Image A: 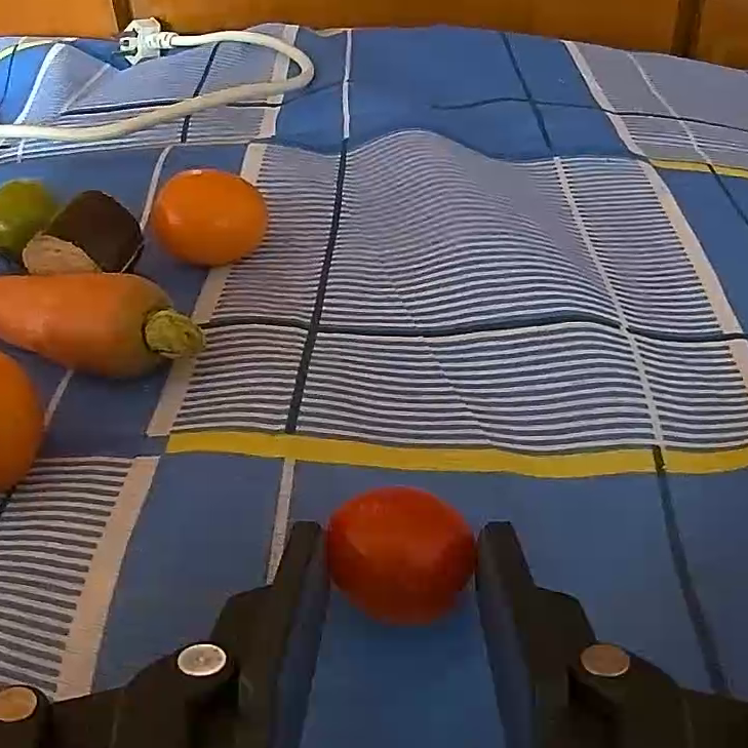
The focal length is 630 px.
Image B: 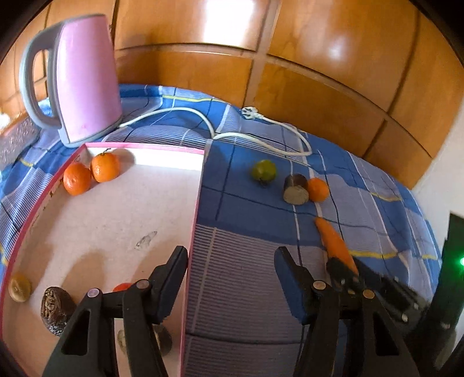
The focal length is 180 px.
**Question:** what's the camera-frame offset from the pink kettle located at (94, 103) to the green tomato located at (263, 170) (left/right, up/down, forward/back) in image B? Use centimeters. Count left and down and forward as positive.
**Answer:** [-26.8, 12.2, 3.1]

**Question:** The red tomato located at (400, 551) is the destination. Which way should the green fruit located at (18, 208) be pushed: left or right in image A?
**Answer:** right

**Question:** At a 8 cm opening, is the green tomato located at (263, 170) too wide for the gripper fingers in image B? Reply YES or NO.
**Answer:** NO

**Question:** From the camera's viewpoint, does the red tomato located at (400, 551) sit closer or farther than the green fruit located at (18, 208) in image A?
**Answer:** closer

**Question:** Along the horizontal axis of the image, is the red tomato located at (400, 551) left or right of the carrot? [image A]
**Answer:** right

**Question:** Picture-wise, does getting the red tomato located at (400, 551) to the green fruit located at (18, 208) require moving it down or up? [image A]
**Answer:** up

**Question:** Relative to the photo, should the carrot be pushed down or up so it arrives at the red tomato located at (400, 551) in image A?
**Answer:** down

